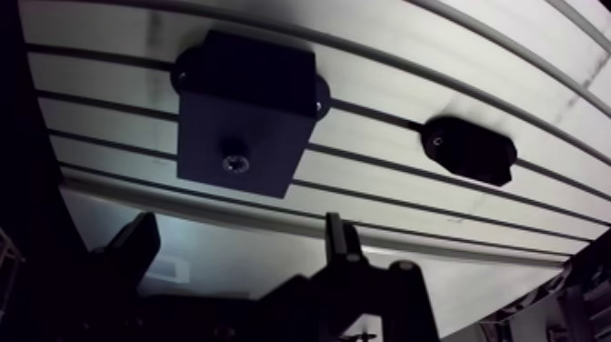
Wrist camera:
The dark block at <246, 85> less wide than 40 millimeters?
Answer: no
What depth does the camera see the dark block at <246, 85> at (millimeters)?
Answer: 184 millimeters
